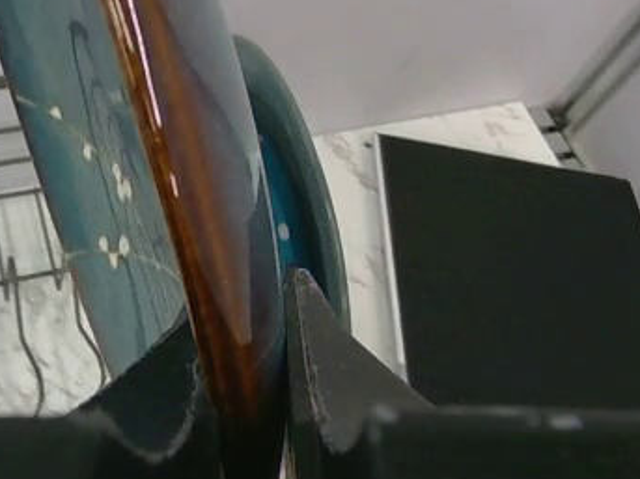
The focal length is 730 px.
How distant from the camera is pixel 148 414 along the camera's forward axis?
77 millimetres

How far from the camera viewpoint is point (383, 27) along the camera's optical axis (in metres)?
0.493

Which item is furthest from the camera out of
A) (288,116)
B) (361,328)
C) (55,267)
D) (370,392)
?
(361,328)

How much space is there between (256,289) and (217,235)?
0.011m

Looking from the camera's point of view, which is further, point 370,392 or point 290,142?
point 290,142

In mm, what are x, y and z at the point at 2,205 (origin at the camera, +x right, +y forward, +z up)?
(-216, 483, 23)

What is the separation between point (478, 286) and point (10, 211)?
33.5 centimetres

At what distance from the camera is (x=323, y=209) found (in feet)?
1.002

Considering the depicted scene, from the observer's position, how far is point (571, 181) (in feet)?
2.069

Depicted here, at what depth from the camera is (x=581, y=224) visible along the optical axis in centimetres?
61.0

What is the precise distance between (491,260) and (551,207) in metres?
0.087

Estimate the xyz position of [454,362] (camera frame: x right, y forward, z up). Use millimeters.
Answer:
(89, 507, -82)

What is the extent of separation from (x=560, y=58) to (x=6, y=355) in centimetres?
49.7

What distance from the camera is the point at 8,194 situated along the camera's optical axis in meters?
0.483

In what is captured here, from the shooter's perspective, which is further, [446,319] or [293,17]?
[446,319]

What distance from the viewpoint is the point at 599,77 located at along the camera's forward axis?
0.658 m

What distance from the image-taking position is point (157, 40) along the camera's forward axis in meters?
0.084
